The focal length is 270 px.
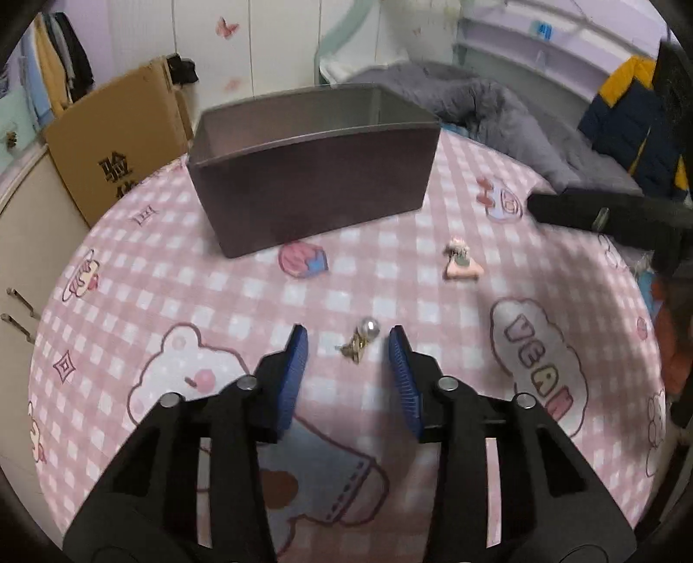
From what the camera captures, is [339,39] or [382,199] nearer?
[382,199]

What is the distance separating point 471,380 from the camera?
11.2 centimetres

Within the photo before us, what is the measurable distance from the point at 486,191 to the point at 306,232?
16.0 cm

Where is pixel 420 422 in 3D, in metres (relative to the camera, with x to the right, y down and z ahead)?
(0.020, 0.043, 0.064)

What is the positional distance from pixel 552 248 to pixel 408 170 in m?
0.136

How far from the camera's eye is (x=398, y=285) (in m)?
0.145

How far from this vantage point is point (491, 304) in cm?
13.9

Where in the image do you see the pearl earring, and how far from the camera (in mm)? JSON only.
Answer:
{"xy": [361, 340], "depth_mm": 125}

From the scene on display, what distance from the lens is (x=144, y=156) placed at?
1.965 feet

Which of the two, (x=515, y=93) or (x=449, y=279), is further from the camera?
(x=515, y=93)

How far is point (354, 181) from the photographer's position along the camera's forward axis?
144 millimetres

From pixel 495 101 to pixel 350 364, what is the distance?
1074 millimetres

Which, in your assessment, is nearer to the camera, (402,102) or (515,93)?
(402,102)

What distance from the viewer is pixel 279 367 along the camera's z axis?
0.086m

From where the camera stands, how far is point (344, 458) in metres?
0.091

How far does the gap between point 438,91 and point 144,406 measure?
4.235ft

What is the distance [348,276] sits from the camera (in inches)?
5.82

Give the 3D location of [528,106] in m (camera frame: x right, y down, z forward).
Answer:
(0.858, -0.767, 0.885)
